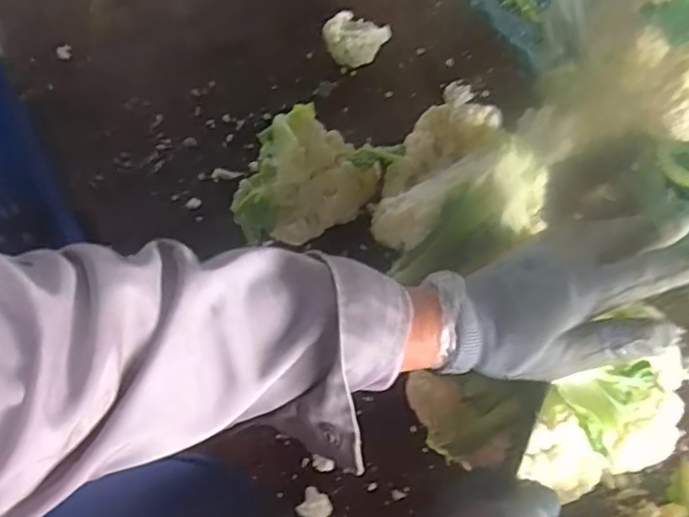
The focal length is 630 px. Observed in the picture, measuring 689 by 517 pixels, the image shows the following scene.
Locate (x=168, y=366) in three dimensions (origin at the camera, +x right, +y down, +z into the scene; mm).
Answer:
(-85, 52, 295)

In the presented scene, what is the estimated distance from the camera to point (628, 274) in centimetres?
39.3

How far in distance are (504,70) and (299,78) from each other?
0.233 metres

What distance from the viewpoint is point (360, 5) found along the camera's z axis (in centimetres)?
74.0

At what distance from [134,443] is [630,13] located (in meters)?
0.461

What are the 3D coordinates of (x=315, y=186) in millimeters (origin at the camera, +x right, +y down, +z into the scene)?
(-26, -64, 571)

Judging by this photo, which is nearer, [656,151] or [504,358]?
[504,358]

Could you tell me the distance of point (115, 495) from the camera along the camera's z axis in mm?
378

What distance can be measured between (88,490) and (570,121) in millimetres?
524

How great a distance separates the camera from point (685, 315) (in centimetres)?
60.1

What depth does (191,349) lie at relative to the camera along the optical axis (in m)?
0.305

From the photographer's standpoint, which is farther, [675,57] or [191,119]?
[191,119]

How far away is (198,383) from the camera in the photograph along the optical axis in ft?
1.008

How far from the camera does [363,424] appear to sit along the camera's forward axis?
1.719 feet

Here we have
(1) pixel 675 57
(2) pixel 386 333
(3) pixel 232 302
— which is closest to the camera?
(3) pixel 232 302

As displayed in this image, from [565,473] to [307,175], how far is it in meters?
0.317

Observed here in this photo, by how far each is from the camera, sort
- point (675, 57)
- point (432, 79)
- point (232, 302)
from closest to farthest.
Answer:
1. point (232, 302)
2. point (675, 57)
3. point (432, 79)

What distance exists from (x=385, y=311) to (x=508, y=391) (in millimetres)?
113

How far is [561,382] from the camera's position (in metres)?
0.428

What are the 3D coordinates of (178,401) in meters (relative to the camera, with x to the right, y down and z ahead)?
(-0.081, 0.070, 0.299)

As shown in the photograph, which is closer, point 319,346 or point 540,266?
point 319,346

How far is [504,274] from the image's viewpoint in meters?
0.420

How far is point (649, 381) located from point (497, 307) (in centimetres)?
12.5
